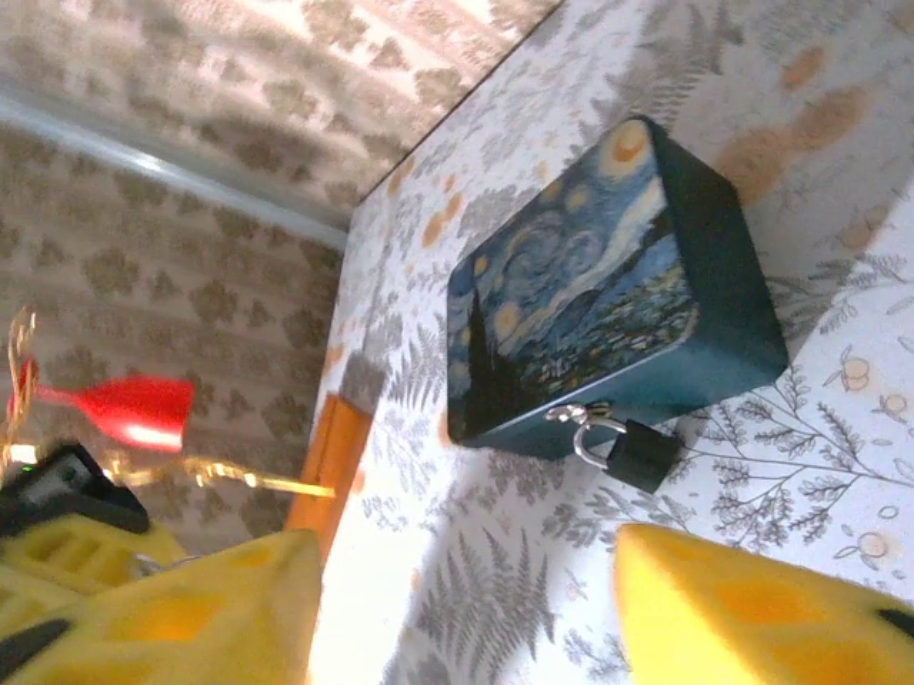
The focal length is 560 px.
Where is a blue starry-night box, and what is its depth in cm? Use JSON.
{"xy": [587, 308], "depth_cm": 26.5}
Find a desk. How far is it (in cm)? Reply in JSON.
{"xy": [800, 428], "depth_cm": 24.2}
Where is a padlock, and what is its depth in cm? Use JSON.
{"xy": [636, 454], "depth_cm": 28.2}
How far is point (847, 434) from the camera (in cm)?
22.6
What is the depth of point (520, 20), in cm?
55.3
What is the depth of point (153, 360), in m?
0.756
